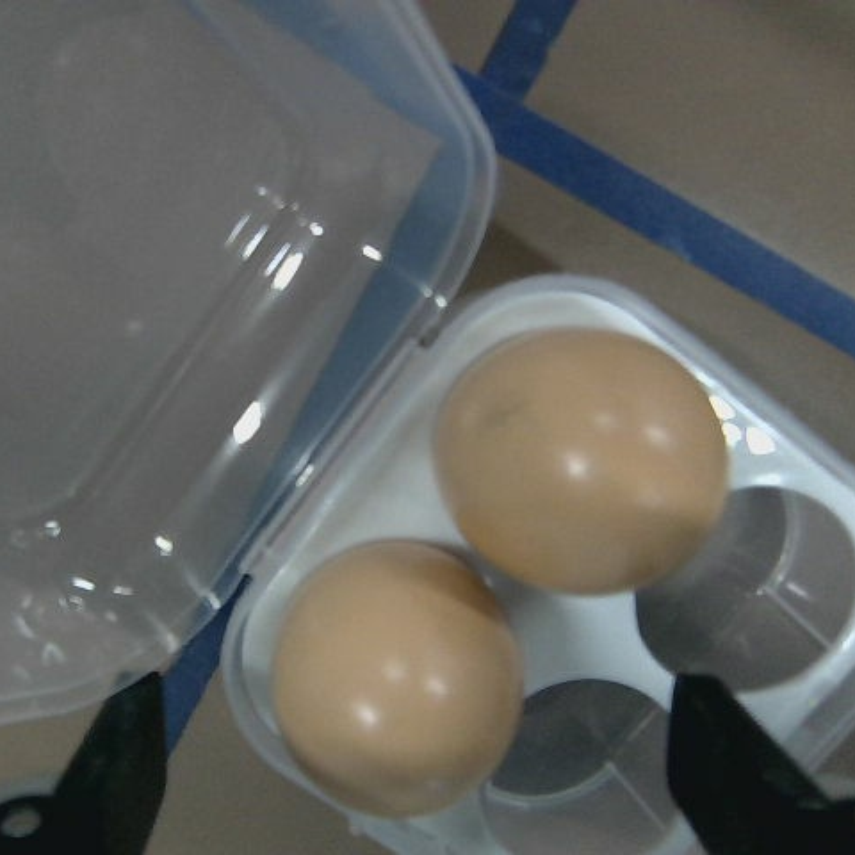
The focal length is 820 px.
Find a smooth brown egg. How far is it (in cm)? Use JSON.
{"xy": [398, 663], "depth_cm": 12.1}
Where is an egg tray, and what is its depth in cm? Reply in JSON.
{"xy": [777, 610], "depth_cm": 16.4}
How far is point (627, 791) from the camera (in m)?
0.170
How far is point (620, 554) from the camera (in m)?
0.117
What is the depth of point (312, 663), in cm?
12.6
